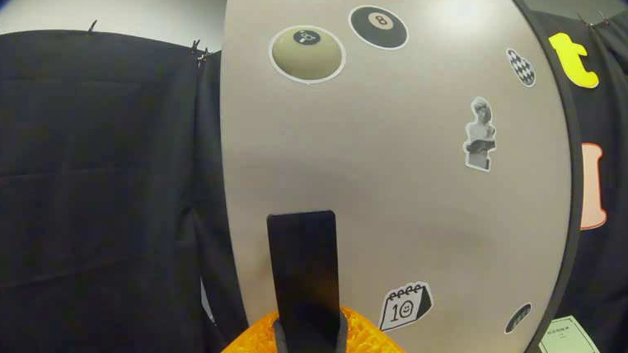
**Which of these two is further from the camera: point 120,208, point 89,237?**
Point 120,208.

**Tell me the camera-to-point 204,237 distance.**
40.8 inches.

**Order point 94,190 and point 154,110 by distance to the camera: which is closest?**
Point 94,190.

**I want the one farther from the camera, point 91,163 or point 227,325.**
Point 227,325.

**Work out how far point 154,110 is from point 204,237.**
26.5 inches.

